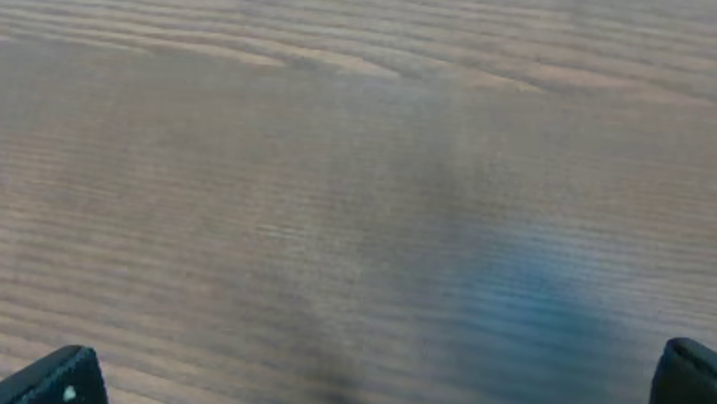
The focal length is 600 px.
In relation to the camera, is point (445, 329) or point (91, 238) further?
point (91, 238)

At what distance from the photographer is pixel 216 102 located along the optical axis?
30.2 centimetres

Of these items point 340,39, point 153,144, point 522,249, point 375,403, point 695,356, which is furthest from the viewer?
point 340,39

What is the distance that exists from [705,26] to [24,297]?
0.366 metres

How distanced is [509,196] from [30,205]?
0.698ft

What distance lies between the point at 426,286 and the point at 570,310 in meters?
0.056

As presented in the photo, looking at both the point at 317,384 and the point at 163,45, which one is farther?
the point at 163,45

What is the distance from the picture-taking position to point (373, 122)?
0.292 m

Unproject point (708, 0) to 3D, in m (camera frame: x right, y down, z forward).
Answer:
(0.207, -0.119, 0.341)

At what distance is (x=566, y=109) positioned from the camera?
0.293m

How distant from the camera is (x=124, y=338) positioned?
0.756 feet

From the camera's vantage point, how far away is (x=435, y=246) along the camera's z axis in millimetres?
250

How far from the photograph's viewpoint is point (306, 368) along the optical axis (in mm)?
222

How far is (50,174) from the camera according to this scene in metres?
0.279

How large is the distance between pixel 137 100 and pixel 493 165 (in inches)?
7.13

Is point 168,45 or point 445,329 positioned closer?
point 445,329

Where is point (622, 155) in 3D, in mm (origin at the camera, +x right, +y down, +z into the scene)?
(122, -22, 275)

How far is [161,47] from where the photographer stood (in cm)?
32.9

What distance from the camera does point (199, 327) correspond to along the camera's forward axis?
0.232 m

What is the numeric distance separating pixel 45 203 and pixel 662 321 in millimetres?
262

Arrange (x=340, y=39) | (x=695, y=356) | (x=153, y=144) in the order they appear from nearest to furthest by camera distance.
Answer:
(x=695, y=356), (x=153, y=144), (x=340, y=39)

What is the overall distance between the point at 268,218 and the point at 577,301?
0.429ft

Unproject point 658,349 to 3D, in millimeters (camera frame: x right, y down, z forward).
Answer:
(110, 54, 221)
